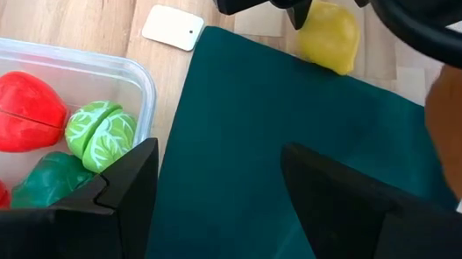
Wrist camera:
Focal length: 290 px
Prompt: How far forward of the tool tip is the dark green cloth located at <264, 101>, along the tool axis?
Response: 4.9 inches

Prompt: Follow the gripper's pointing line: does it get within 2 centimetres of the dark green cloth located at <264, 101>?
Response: No

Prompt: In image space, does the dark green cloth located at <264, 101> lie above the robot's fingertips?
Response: Yes

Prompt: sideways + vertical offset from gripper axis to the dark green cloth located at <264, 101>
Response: Right by 2.0 inches / down by 0.9 inches

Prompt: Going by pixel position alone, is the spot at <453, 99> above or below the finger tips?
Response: Above

